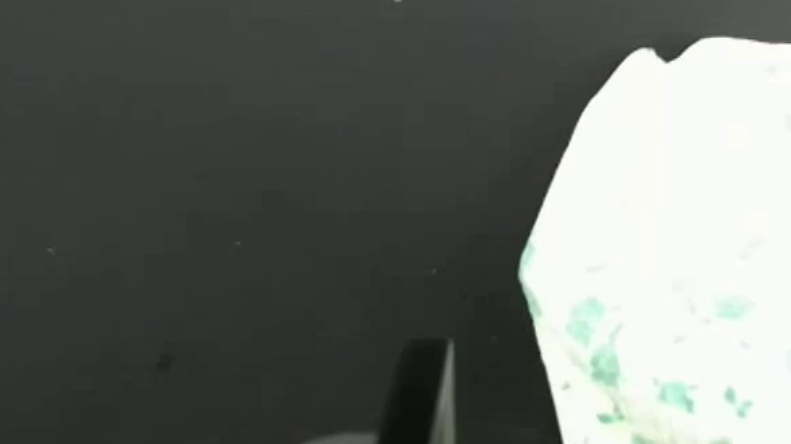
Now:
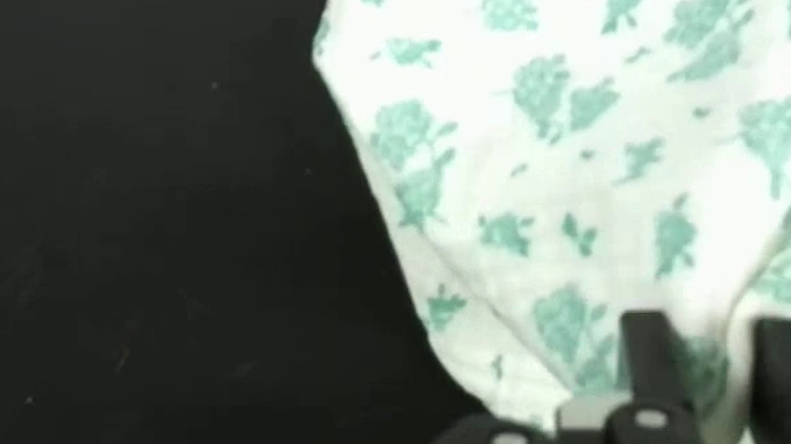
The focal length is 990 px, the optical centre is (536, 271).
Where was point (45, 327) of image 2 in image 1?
[279, 432]
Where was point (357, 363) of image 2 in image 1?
out of view
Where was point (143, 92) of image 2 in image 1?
[382, 271]
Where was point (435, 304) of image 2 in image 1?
out of view
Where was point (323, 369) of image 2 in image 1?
out of view
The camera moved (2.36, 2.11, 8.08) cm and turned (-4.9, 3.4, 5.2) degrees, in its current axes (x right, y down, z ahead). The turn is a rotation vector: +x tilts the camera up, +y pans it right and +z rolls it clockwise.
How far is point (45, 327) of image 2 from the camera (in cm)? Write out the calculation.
Same point in image 1: (279, 432)
Lens distortion: small
Without the rotation = (279, 432) rotated by (4.9, -3.4, -5.2) degrees = (231, 373)
Shift in x = 231 - 45 = 186 px
Pixels from centre = 231 - 536 = -305 px
Depth = (focal length * move right - pixels from centre * move ahead) / shift = (990 * 2.36 - (-305) * 8.08) / 186 = (2336.4 - (-2464.4)) / 186 = 4800.8 / 186 = 25.8 cm
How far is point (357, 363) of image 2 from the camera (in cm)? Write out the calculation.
Same point in image 1: out of view, so can't triangulate
Estimated depth ~ 26.2 cm
